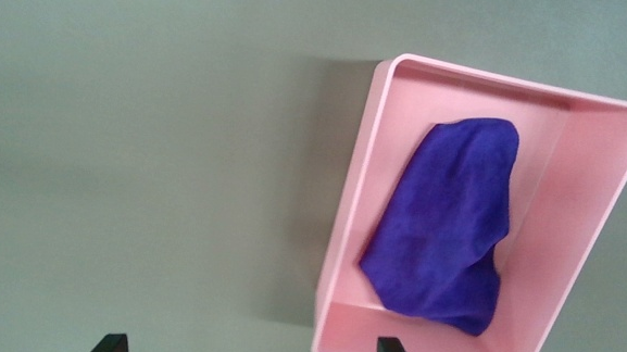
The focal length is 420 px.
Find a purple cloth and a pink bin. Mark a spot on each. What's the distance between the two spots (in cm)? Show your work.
Purple cloth: pixel (428, 266), depth ≈ 49.6 cm
Pink bin: pixel (571, 170), depth ≈ 44.0 cm
Difference in the image plane ≈ 17.3 cm
Depth difference = 49.6 − 44.0 = 5.6 cm
Straight-line distance = √(difference in the image plane² + depth difference²) = √(17.3² + 5.6²) = 18.2 cm
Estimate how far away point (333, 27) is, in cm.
42.8
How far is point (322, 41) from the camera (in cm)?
43.3
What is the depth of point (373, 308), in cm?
55.0
